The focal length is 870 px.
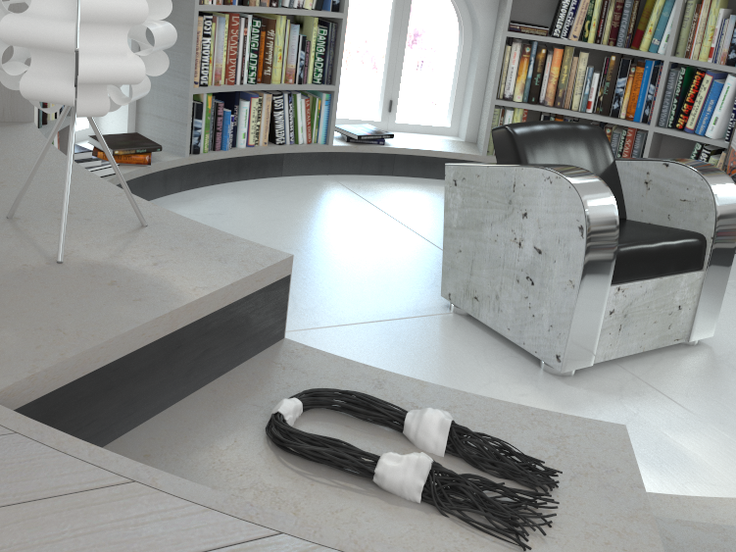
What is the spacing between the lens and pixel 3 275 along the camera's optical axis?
1406 mm

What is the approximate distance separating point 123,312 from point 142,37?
52 centimetres

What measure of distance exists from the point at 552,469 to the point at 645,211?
2.15 m

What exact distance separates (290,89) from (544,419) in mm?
3344

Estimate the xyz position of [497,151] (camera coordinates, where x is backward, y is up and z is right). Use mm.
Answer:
(-3208, 464, 483)

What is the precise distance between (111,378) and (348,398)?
0.39 meters

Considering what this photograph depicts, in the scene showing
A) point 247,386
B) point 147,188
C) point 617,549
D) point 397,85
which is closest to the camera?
point 617,549

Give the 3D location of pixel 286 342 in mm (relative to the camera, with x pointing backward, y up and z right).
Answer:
(-1697, -128, -157)

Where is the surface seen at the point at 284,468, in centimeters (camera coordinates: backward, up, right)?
(-131, -28, -12)

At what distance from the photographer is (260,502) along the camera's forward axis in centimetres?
123

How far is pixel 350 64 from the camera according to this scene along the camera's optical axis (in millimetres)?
31090

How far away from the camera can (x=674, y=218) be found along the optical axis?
3.18 meters

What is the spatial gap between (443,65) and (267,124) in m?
28.6

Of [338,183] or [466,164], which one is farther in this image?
[338,183]

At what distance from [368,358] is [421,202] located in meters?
1.91

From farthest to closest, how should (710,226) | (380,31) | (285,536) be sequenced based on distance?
(380,31) > (710,226) > (285,536)

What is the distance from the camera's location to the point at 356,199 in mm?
4513

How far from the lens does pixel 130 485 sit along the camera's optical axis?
95cm

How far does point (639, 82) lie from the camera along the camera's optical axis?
15.6 ft

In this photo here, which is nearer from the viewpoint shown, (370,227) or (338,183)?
(370,227)

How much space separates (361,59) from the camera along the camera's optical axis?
31143 millimetres

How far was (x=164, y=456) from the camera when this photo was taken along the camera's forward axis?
4.27 ft

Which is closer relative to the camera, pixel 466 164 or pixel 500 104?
pixel 466 164
